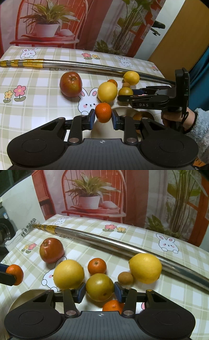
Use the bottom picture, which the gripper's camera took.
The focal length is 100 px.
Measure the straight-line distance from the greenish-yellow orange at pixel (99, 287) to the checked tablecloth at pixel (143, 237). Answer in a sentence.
The 3D distance between the greenish-yellow orange at pixel (99, 287) and the checked tablecloth at pixel (143, 237) comes to 8.7 in.
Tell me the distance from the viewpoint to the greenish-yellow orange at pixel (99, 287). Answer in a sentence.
The greenish-yellow orange at pixel (99, 287) lies at roughly 4.9 in from the camera.
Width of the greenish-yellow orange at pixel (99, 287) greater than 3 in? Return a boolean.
false
